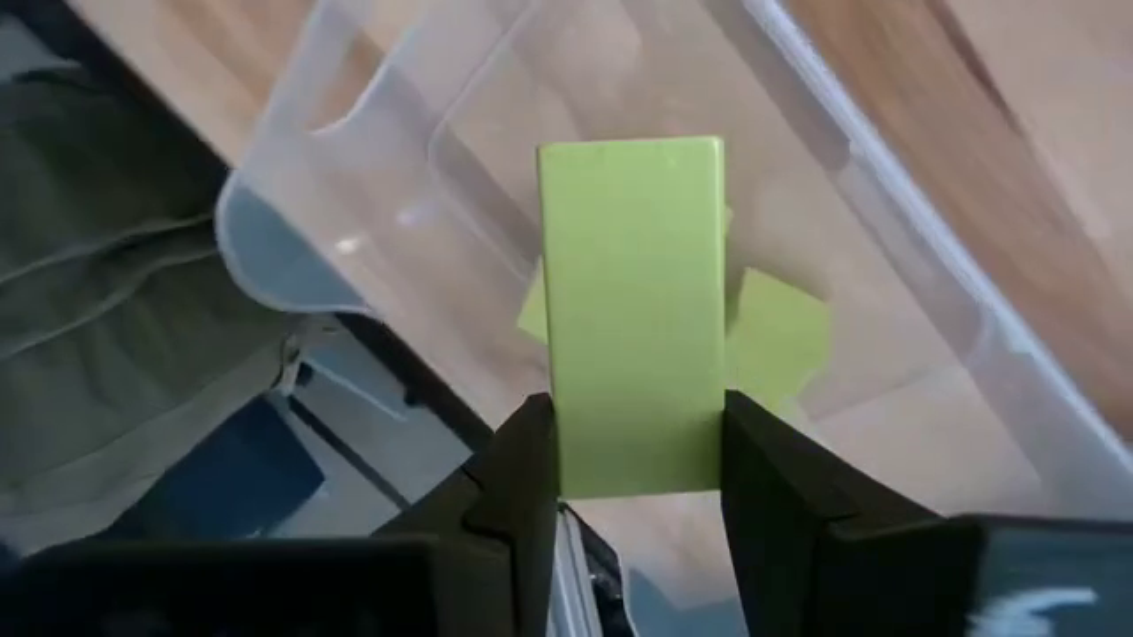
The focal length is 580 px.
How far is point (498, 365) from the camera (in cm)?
25.5
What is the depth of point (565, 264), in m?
0.094
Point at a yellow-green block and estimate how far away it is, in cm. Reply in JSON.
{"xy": [631, 193], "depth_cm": 9.1}
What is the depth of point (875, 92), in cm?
15.6
